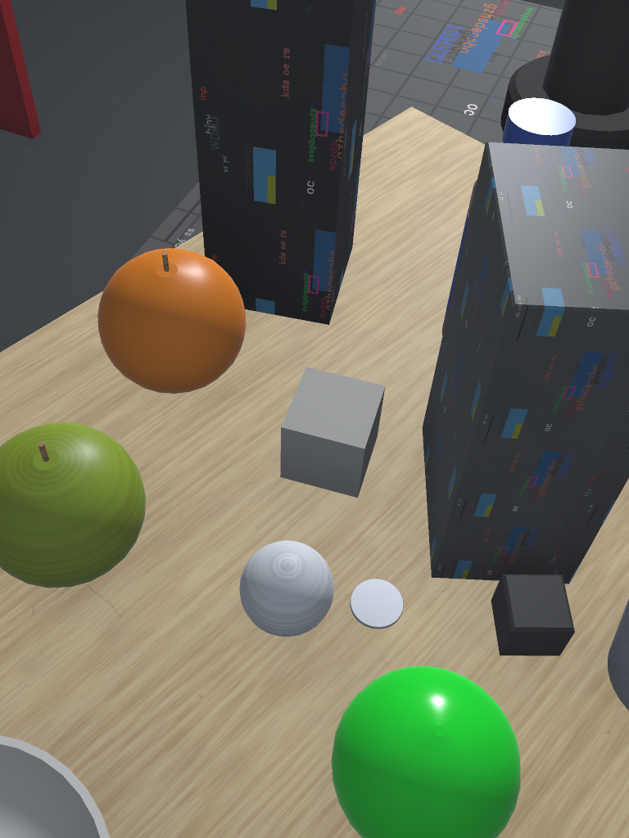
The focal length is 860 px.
Find the depth of the coin seen at (377, 603). Use inches. Leave out the unit.
14.9

how far the spot at (511, 551) from the coin seen at (377, 603)
Use inches. Leave out the unit.
2.5

Q: distance between the cube seen at (531, 614) and the spot at (149, 12)? Use inches. Leave out the unit.
90.3

The cube seen at (531, 614) is it farther from camera than the ball seen at (426, 758)? Yes or no?
yes

Is the spot at (519, 772) less than 20in out from the lens? Yes or no?
yes

What's the depth to the spot at (149, 12)? Use inches. Leave out the unit.
89.1

